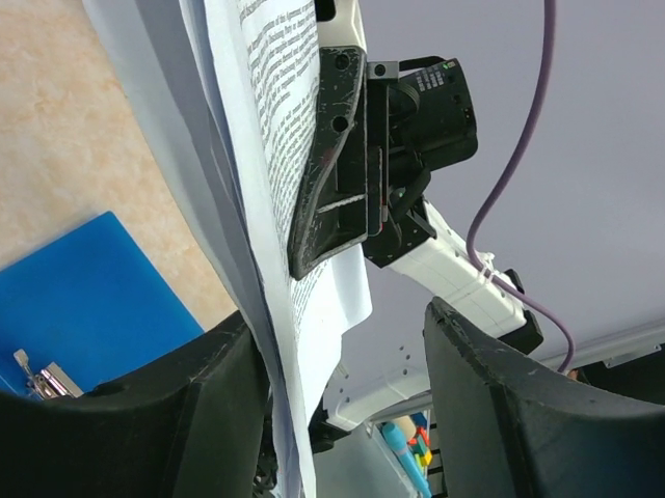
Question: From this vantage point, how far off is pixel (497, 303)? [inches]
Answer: 17.7 in

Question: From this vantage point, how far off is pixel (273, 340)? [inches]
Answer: 5.4 in

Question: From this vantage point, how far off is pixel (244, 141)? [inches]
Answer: 4.7 in

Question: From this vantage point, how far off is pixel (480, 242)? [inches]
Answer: 33.2 in

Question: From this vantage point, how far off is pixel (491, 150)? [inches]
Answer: 30.6 in

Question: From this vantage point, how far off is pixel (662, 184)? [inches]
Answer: 29.0 in

